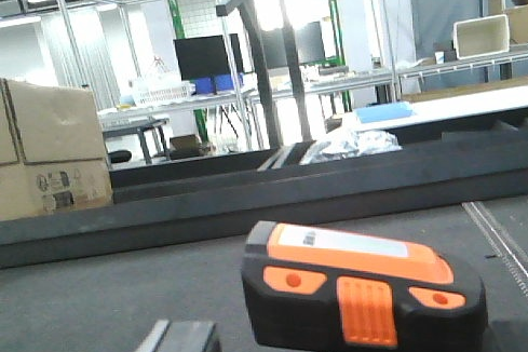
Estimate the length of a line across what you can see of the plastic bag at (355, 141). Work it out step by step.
Actual span ≈ 27.0 cm
Endpoints: (308, 149), (395, 136)
Apparent span = sqrt((395 - 308)^2 + (149 - 136)^2) = 88 px
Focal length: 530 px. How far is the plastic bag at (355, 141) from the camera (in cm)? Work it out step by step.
Depth = focal length * actual span / apparent span = 530 * 27.0 / 88 = 162.6 cm
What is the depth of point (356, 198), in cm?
81.3
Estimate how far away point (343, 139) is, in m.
1.599
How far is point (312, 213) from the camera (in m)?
0.823
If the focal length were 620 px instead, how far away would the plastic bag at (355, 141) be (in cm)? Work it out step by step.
Depth = focal length * actual span / apparent span = 620 * 27.0 / 88 = 190.2 cm
